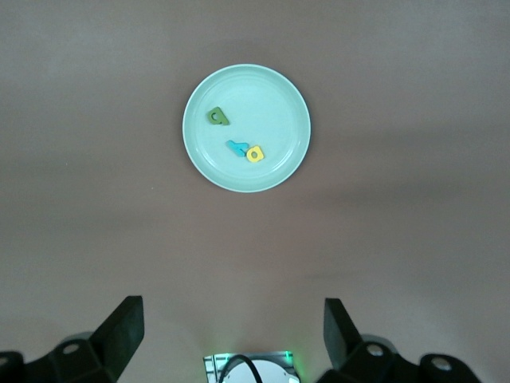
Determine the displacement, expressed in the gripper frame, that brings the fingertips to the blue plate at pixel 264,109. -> Right: 2.7 centimeters / up: 15.2 centimeters / forward: 34.1 centimeters.
